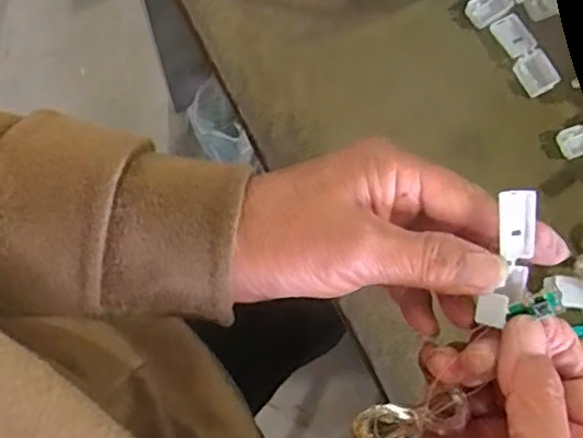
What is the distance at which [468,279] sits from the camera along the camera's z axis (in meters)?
0.24

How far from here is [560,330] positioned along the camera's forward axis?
0.24 metres

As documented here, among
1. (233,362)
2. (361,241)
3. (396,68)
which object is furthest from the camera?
(233,362)

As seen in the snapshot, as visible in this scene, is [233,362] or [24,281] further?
[233,362]

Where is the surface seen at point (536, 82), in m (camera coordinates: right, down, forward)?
(0.154, -0.086, 0.392)

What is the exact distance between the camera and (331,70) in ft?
1.28

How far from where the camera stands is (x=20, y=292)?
0.803 ft

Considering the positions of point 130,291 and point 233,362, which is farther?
point 233,362

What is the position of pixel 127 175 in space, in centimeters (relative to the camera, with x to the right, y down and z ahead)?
(-6.3, -1.7, 24.1)

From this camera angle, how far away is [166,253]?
0.776 feet

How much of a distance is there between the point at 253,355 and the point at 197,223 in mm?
380

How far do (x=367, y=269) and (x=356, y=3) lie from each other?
236 millimetres

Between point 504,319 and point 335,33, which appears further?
point 335,33

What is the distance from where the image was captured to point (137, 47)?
115.2 centimetres

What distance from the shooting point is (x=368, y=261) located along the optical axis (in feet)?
0.76

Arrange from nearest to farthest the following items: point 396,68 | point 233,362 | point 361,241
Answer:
1. point 361,241
2. point 396,68
3. point 233,362

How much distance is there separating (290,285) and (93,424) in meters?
0.08

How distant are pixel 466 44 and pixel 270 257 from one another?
0.807 ft

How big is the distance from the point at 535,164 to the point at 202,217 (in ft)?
0.80

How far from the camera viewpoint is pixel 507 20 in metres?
0.40

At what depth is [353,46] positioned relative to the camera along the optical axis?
39.7 cm

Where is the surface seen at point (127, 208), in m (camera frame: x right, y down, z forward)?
(-0.062, -0.004, 0.236)

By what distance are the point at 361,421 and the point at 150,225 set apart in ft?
0.36
